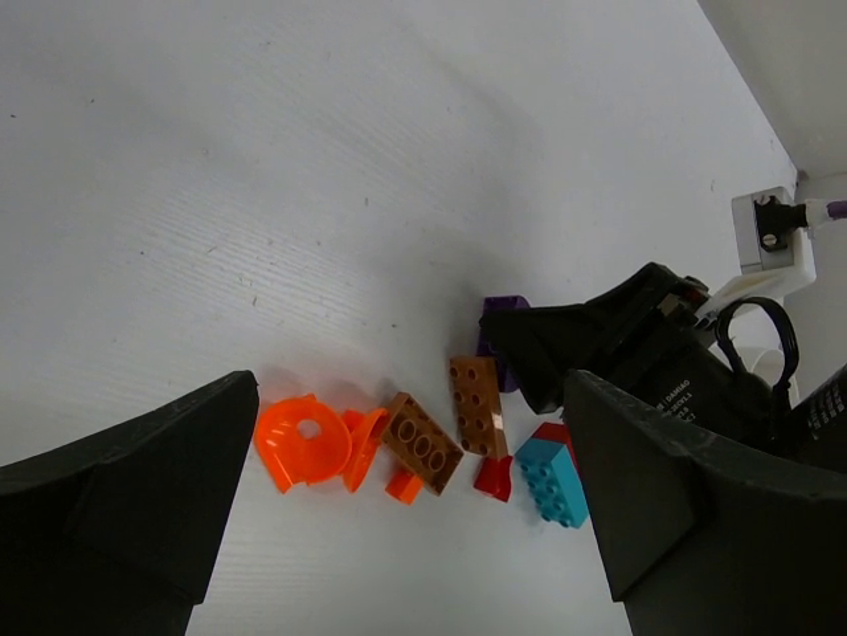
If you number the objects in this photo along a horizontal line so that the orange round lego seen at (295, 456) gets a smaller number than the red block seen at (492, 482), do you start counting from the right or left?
Left
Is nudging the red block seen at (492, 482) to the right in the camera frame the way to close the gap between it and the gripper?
No
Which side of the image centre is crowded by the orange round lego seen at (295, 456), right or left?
Left
